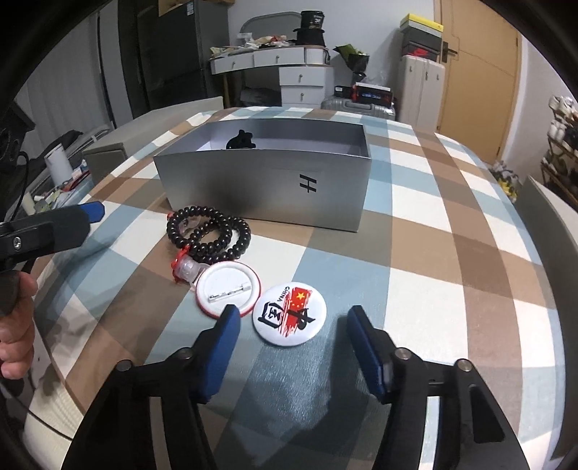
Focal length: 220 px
If you measured from the camera, how much farther would the point at [420, 162] be than the point at [213, 384]?
[a] 209 mm [b] 626 mm [c] 362 mm [d] 1084 mm
Answer: [a]
Checking: how far is the point at [300, 191] from my camera right now?
[a] 96 mm [b] 156 mm
Answer: [b]
The point at [371, 327] vs the point at [308, 291], which is nearer the lens?
[a] the point at [308, 291] [b] the point at [371, 327]
Answer: [b]
Along the viewing direction, how far away is the point at [459, 122]?
[a] 2893 mm [b] 1330 mm
Answer: [b]
distance camera the point at [197, 71]
[a] 350 mm [b] 1283 mm [c] 2458 mm [d] 670 mm
Answer: [b]
Roughly how far is the point at [300, 191] from the point at [197, 71] in the actual scene?
[a] 2028 mm [b] 1398 mm
Answer: [a]
